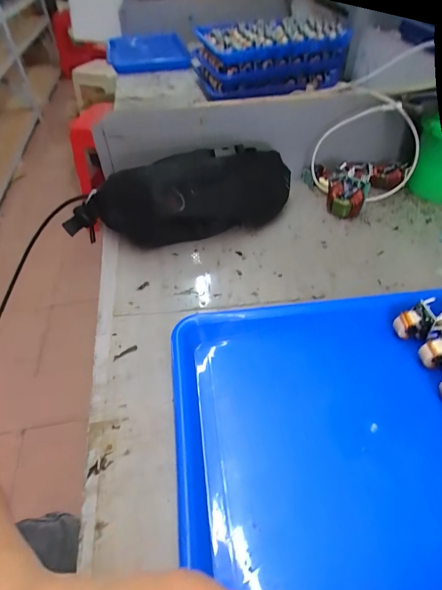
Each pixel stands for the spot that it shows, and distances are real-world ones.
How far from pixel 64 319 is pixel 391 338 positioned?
4.065 ft

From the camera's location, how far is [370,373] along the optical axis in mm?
331

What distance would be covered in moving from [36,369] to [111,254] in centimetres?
107.1

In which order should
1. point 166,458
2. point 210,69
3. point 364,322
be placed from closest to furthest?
point 166,458 < point 364,322 < point 210,69

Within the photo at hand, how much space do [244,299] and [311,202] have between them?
222mm

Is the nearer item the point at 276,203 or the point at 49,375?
the point at 276,203

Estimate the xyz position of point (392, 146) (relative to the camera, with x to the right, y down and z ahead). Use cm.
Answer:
(27.1, -23.5, 55.0)

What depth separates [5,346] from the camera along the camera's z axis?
1.263 m

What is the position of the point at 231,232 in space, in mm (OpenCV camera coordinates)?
(14, -87, 486)

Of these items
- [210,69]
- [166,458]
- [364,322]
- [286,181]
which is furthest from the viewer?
[210,69]

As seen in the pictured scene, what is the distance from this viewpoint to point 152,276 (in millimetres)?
433

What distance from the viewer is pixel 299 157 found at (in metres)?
0.542

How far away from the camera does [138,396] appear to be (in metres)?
0.326

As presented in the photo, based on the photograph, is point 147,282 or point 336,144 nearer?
point 147,282

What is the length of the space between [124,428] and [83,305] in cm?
114.1

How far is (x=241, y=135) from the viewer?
0.501m

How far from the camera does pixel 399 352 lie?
0.343 meters

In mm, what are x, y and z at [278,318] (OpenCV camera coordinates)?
(58, 24, 350)

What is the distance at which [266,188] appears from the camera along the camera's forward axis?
0.488 m

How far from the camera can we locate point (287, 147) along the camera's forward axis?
53.1 centimetres

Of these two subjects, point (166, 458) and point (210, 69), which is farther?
point (210, 69)

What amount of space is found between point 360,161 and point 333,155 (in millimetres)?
57

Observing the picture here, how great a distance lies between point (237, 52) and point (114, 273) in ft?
1.822
